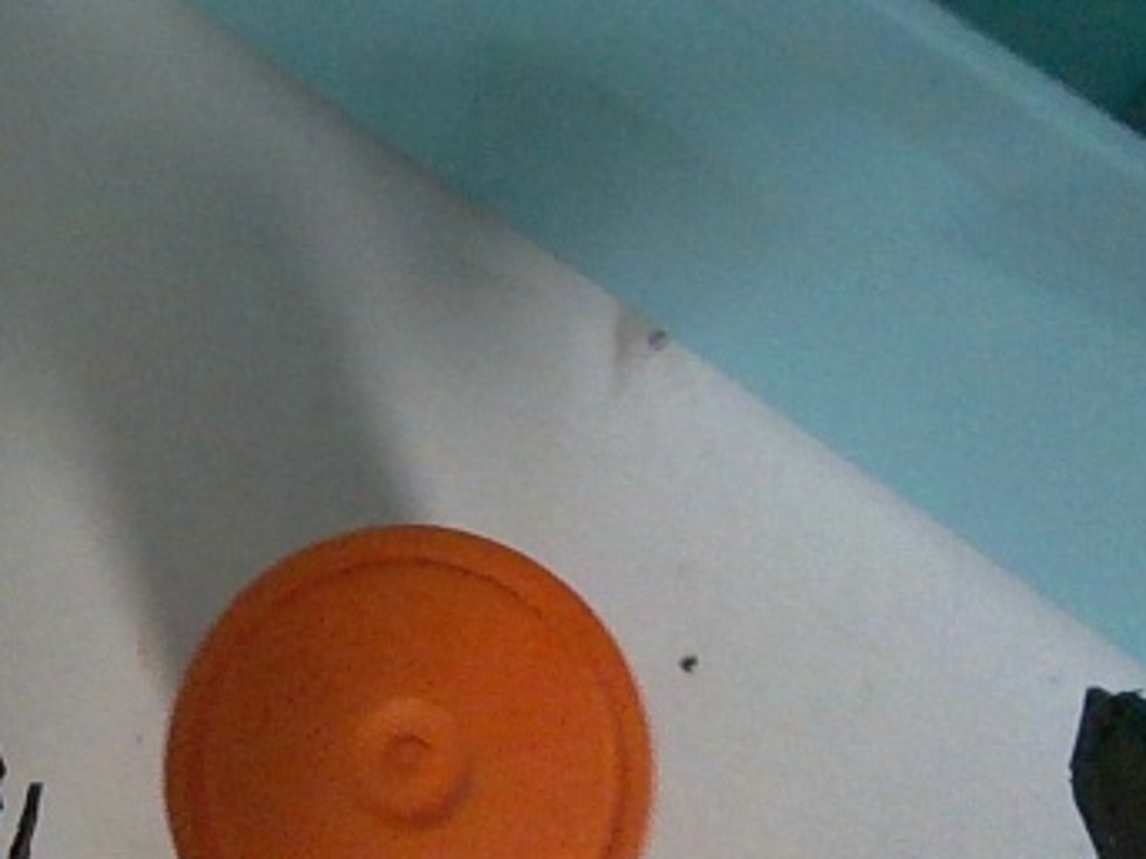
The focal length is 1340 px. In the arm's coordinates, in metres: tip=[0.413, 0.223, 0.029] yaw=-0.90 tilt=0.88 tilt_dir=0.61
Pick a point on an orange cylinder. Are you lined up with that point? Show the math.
Orange cylinder: pixel (409, 770)
Where the gripper would land, going straight down: (444, 782)
Offset right in the picture ~ -0.003 m
Offset up in the picture ~ 0.001 m
Picture right, in the arm's axes = (cos(yaw), sin(yaw)) = (cos(-0.90), sin(-0.90)) = (0.622, -0.783)
Picture up, in the arm's axes = (-sin(yaw), cos(yaw)) = (0.783, 0.622)
Move = offset right * picture right + offset up * picture up = -0.003 * (0.622, -0.783) + 0.001 * (0.783, 0.622) = (-0.001, 0.003) m
New position = tip + move = (0.413, 0.223) + (-0.001, 0.003) = (0.412, 0.226) m
Length of the move = sqrt((-0.001)**2 + 0.003**2) = 0.003 m
Lined up (within 0.02 m)? 0.003 < 0.02, so yes
